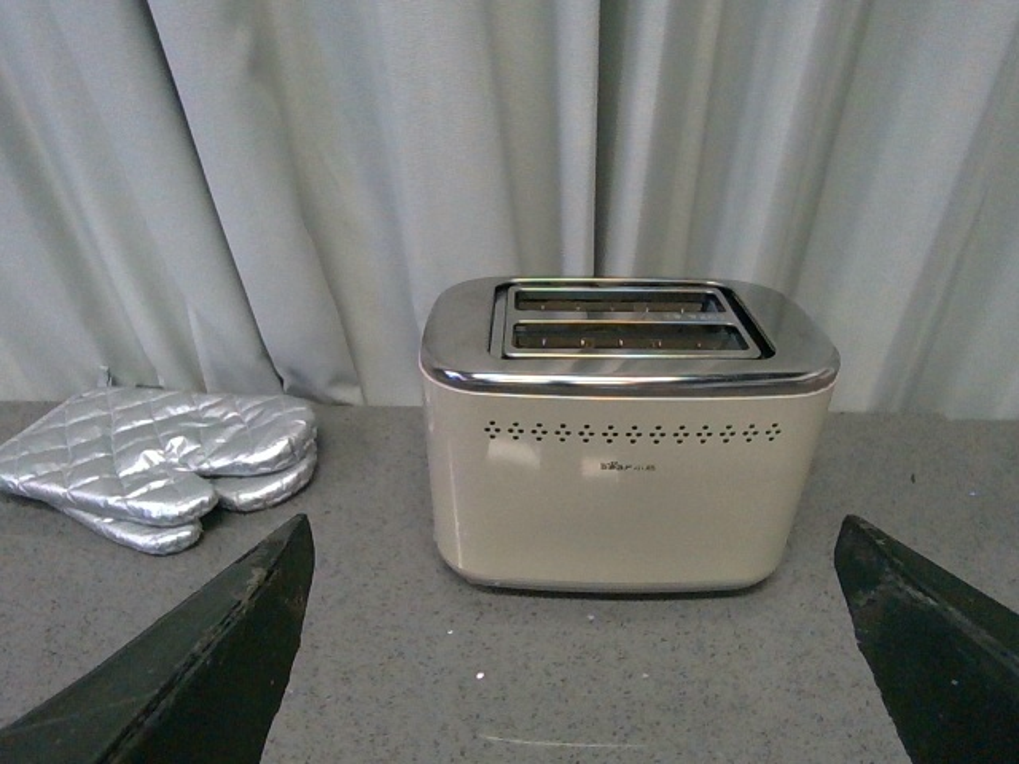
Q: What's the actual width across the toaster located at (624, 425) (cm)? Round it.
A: 23 centimeters or so.
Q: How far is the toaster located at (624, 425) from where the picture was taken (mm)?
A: Somewhere near 352 millimeters.
